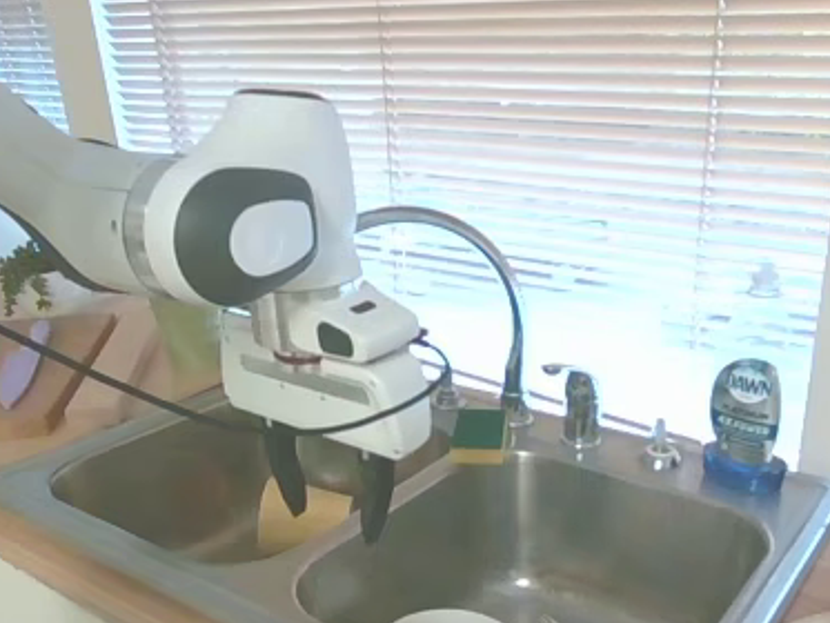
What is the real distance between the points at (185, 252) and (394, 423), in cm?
18.8
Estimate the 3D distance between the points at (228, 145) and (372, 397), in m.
0.192
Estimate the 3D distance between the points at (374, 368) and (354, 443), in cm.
7.3
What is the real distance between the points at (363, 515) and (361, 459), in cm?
5.2
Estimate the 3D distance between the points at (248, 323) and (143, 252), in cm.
18.3
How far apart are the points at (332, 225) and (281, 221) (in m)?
0.065
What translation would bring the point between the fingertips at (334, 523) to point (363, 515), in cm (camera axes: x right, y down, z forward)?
3.1, -1.2, -4.7
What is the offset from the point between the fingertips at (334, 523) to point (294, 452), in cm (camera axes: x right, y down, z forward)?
-3.4, -6.1, -0.4
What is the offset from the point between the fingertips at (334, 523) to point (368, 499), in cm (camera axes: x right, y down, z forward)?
3.6, -2.5, -5.8
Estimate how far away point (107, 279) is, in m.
0.570
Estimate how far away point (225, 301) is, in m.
0.543
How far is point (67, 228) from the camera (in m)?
0.560
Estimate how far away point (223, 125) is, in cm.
56.3
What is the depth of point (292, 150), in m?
0.571
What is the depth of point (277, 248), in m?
0.551
